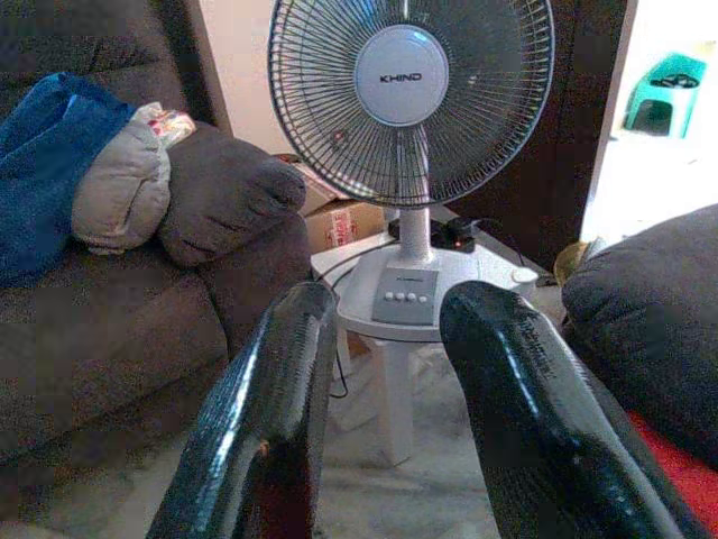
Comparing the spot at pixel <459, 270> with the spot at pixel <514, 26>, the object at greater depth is the spot at pixel <459, 270>.
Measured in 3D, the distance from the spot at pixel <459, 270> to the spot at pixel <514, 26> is 41 centimetres.
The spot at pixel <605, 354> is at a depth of 47 centimetres.
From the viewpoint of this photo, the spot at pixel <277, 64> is 56 centimetres away.
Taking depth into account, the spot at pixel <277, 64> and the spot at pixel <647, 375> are 53 centimetres apart.
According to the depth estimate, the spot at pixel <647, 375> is 43 centimetres from the camera.
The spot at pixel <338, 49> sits 55 centimetres from the camera.
